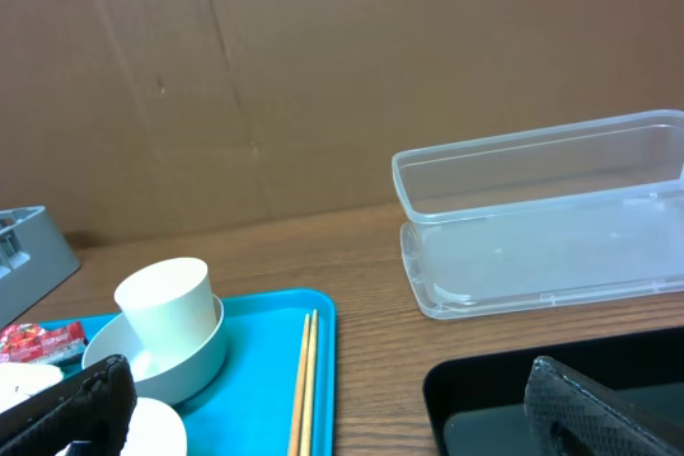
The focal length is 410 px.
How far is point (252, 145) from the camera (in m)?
0.600
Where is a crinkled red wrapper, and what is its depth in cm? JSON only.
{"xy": [28, 343], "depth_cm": 40.8}
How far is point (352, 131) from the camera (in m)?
0.584
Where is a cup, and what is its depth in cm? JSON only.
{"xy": [163, 296], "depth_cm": 34.2}
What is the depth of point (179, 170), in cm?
62.5
